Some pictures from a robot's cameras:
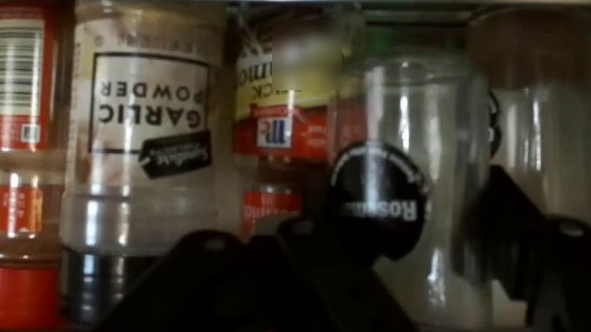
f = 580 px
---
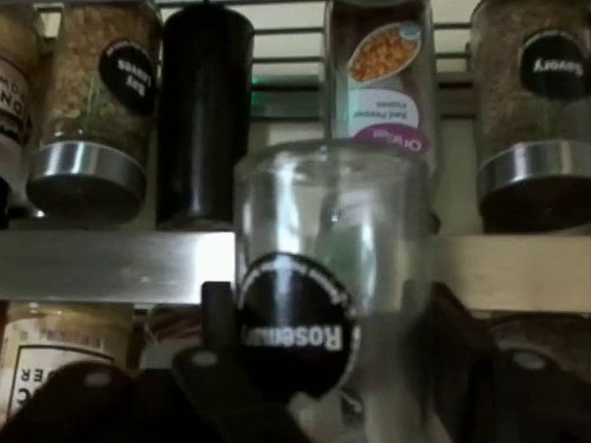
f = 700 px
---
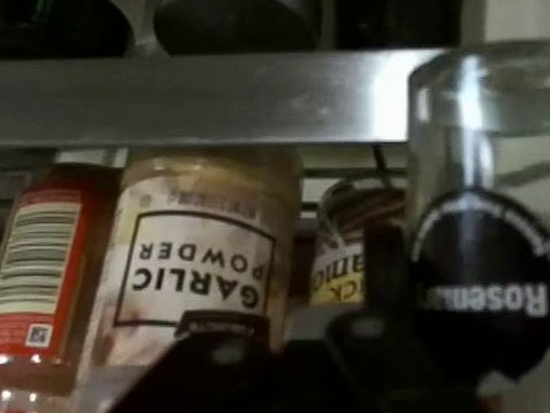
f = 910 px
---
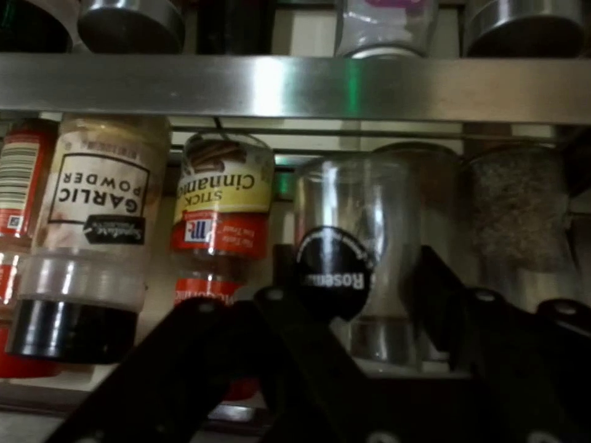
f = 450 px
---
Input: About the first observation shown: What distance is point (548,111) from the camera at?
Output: 0.188 meters
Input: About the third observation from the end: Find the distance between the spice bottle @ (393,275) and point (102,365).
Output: 0.065 meters
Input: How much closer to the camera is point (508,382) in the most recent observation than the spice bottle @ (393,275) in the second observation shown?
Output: 0.065 meters
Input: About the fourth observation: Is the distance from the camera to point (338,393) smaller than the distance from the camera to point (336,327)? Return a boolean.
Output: true
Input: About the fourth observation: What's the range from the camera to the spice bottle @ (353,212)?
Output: 0.148 meters
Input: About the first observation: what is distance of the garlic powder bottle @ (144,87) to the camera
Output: 0.155 meters
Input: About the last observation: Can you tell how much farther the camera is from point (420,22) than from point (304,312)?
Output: 0.078 meters
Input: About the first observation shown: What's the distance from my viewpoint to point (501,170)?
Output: 0.157 meters
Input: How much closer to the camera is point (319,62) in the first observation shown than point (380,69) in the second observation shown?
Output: 0.095 meters
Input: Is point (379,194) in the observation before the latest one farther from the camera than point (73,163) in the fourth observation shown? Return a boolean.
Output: true
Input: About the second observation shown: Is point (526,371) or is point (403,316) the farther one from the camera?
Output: point (403,316)
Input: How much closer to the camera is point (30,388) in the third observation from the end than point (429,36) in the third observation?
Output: 0.040 meters
